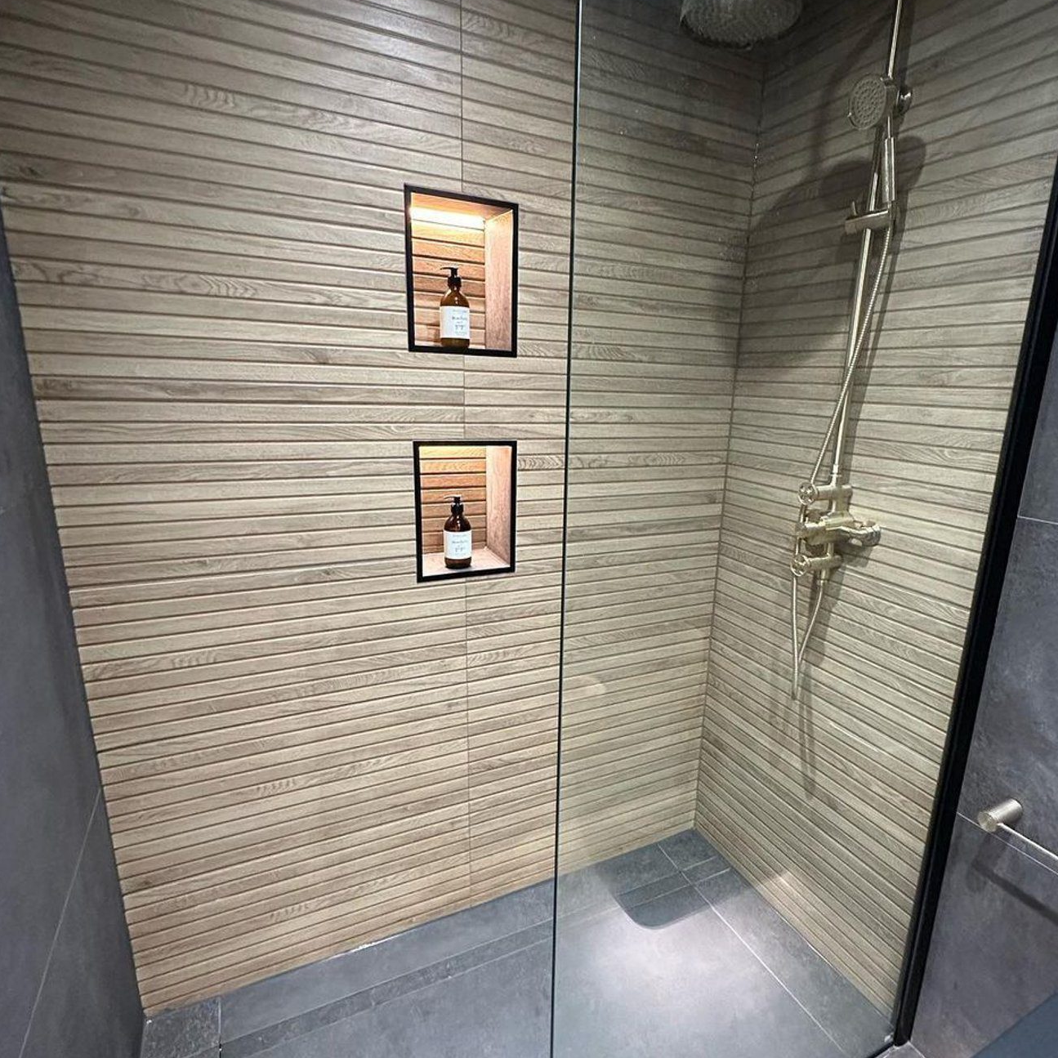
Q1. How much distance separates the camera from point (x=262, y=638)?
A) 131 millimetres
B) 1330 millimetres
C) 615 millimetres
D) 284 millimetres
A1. B

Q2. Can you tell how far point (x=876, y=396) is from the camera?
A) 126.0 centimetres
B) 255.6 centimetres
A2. A

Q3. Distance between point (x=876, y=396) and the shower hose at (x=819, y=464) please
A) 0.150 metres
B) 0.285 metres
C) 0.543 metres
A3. A

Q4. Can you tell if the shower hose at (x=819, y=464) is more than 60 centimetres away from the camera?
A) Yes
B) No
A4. A

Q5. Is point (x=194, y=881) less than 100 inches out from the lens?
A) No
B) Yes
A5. B

